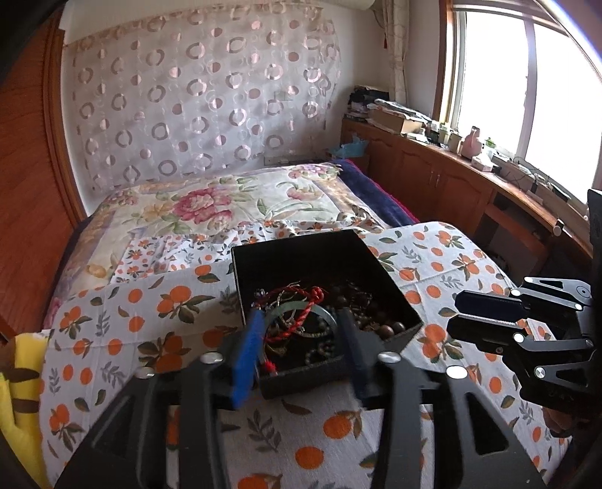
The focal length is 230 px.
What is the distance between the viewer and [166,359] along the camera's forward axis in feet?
0.567

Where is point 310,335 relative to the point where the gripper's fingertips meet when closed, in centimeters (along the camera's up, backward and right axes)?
(-3.1, -5.4, 0.8)

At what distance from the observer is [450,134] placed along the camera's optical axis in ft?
4.133

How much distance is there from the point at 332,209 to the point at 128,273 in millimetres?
792

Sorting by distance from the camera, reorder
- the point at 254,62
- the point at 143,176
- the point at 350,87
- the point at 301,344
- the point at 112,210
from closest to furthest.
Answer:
1. the point at 301,344
2. the point at 112,210
3. the point at 254,62
4. the point at 143,176
5. the point at 350,87

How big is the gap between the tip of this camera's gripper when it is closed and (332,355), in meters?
0.077

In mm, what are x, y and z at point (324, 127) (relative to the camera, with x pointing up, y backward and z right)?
(1173, -1874, 221)

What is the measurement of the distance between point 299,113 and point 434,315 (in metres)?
1.984

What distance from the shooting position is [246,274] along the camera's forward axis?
0.725 feet

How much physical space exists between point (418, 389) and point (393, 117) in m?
1.813

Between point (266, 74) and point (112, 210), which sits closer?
point (112, 210)

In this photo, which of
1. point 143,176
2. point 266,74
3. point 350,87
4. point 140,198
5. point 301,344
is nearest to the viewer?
point 301,344

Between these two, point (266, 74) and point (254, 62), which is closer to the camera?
point (254, 62)

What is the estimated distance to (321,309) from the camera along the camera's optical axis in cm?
18.9

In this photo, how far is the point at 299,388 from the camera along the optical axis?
0.154 meters

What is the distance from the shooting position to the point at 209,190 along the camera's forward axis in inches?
40.28

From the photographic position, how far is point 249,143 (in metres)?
1.773

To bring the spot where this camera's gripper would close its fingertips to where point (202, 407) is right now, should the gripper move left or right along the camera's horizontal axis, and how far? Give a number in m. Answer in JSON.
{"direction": "left", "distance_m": 0.026}

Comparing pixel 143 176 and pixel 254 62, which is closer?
pixel 254 62

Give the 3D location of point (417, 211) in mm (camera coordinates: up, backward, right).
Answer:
(312, -1439, 809)

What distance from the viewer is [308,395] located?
0.164 metres

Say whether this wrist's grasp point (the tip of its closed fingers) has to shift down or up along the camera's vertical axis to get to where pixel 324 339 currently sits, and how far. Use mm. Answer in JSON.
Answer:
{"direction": "down", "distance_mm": 38}

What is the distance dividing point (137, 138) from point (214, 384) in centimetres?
203.6

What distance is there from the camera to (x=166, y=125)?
4.487 feet

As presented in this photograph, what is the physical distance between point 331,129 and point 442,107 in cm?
104.7

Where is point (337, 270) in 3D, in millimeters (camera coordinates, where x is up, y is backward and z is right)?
(-15, -252, 40)

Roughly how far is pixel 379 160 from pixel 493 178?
3.073 feet
